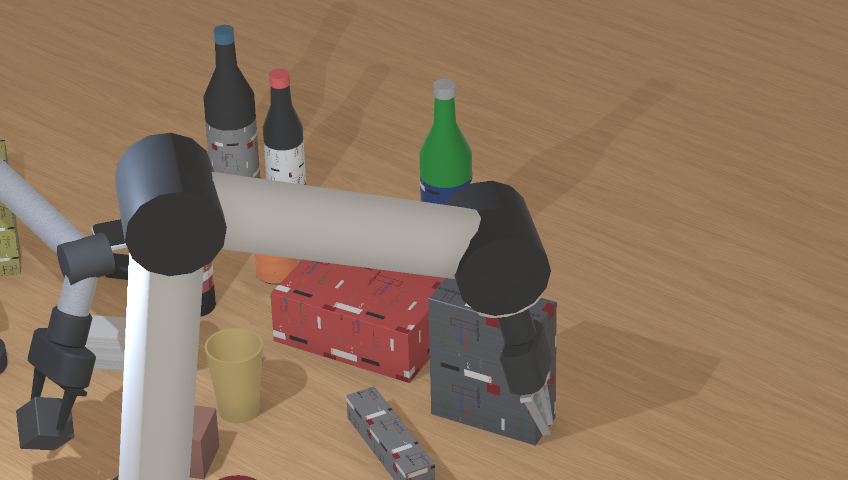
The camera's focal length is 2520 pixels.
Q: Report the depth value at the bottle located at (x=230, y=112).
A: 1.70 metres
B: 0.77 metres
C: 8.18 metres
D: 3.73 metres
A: D
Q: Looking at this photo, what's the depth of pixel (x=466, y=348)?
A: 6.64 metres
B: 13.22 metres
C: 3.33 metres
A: C
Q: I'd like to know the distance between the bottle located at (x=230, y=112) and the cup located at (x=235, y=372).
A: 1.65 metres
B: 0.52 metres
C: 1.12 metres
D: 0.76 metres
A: B
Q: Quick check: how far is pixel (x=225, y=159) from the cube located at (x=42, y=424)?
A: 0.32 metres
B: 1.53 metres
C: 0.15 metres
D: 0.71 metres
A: D
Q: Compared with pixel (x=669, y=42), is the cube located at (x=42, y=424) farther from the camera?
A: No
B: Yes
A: A
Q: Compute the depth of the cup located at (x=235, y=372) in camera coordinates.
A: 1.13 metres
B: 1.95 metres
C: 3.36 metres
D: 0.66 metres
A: C
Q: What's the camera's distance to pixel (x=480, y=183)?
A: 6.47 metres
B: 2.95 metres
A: B
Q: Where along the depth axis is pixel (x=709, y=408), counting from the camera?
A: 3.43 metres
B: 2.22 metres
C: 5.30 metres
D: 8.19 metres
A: A
